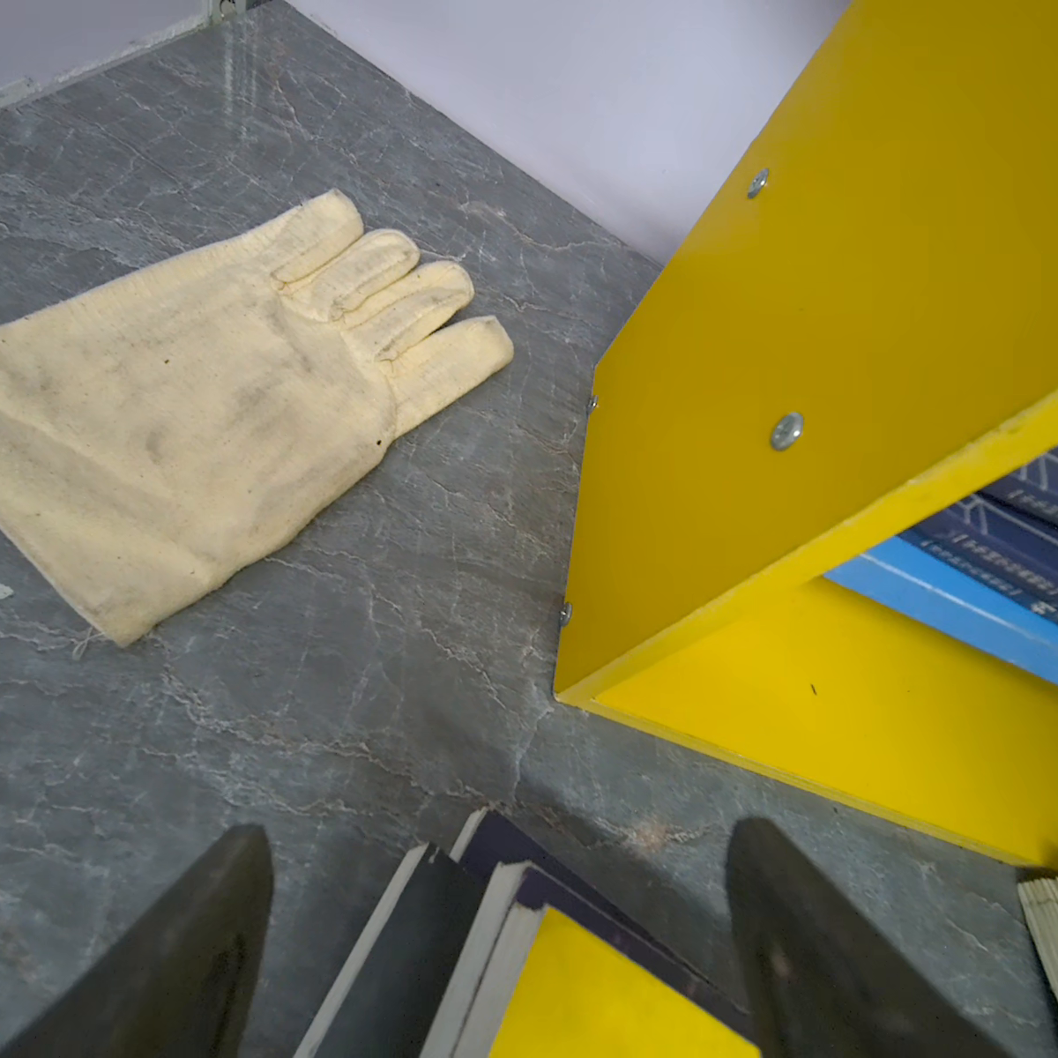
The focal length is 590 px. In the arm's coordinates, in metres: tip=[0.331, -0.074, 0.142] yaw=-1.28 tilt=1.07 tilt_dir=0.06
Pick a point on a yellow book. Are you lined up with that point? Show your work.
Yellow book: at (601, 998)
Going straight down, the gripper lands at: (328, 896)
Offset right in the image ≈ 0.054 m
Offset up in the image ≈ -0.022 m
Image right, in the arm's axes = (cos(yaw), sin(yaw)) = (cos(-1.28), sin(-1.28)) = (0.287, -0.958)
Image up, in the arm's axes = (-sin(yaw), cos(yaw)) = (0.958, 0.287)
Move = offset right × image right + offset up × image up = 0.054 × (0.287, -0.958) + (-0.022) × (0.958, 0.287) = (-0.006, -0.058) m
Target = tip + move = (0.331, -0.074) + (-0.006, -0.058) = (0.325, -0.132) m
Length of the move = √((-0.006)² + (-0.058)²) = 0.058 m
Lined up (within 0.02 m)? 0.058 ≥ 0.02, so no
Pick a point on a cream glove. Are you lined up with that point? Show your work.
Cream glove: at (180, 430)
Going straight down, the gripper lands at: (328, 896)
Offset right in the image ≈ -0.082 m
Offset up in the image ≈ 0.153 m
Image right, in the arm's axes = (cos(yaw), sin(yaw)) = (cos(-1.28), sin(-1.28)) = (0.287, -0.958)
Image up, in the arm's axes = (-sin(yaw), cos(yaw)) = (0.958, 0.287)
Move = offset right × image right + offset up × image up = -0.082 × (0.287, -0.958) + 0.153 × (0.958, 0.287) = (0.123, 0.122) m
Target = tip + move = (0.331, -0.074) + (0.123, 0.122) = (0.454, 0.048) m
Length of the move = √(0.123² + 0.122²) = 0.173 m
Lined up (within 0.02 m)? 0.173 ≥ 0.02, so no
